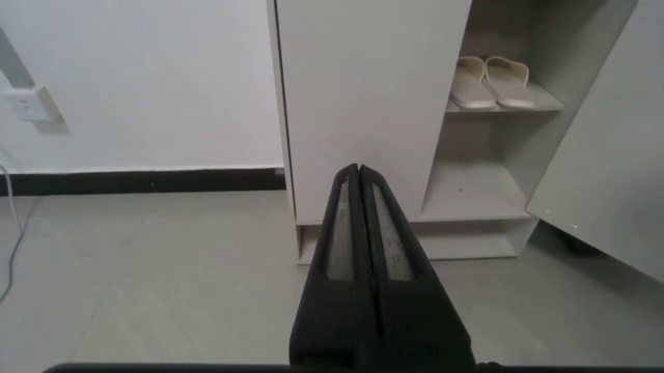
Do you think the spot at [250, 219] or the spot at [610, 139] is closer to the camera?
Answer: The spot at [610, 139]
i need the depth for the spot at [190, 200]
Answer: 83.5 cm
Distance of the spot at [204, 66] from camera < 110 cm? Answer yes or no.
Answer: Yes
